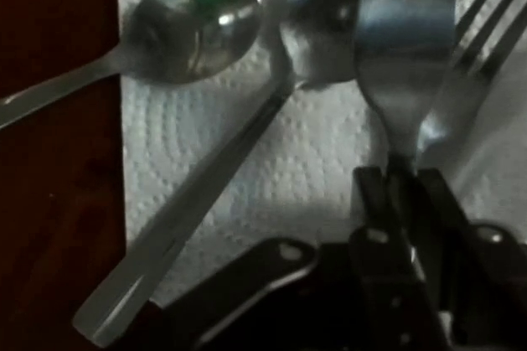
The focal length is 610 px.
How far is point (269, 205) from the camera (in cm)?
18.4
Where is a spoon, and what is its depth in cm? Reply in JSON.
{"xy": [190, 31], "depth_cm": 17.0}
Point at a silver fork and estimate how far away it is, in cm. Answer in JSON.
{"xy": [402, 37], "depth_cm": 16.3}
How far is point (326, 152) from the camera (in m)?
0.180
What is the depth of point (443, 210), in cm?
13.4
